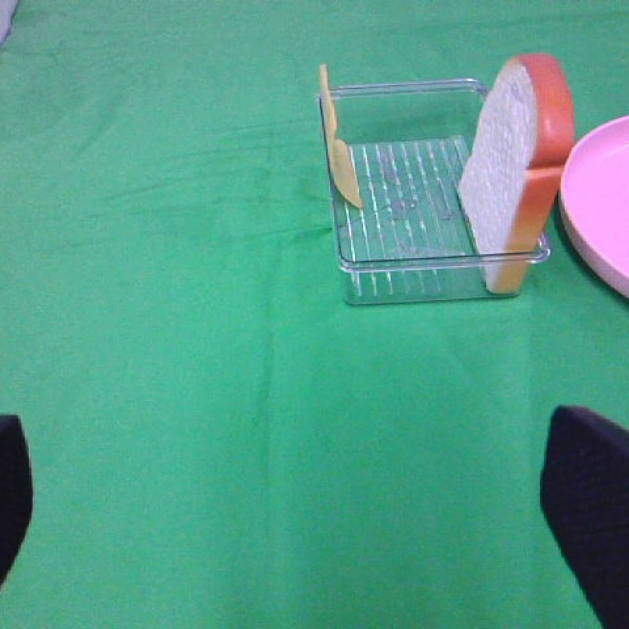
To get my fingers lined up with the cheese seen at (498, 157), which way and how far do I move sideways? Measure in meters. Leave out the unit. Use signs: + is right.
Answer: 0.139
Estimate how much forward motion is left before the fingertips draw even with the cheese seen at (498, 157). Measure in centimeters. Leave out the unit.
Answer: 30.9
